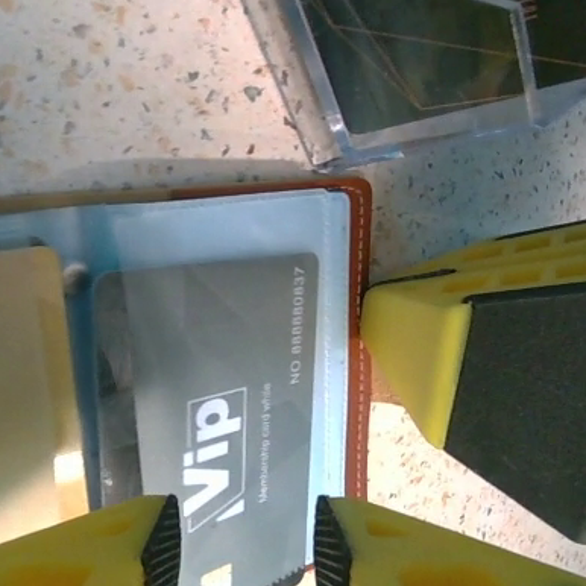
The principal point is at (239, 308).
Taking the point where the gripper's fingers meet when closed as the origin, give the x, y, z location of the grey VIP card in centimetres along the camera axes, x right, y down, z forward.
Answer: (-0.7, -2.4, 3.0)
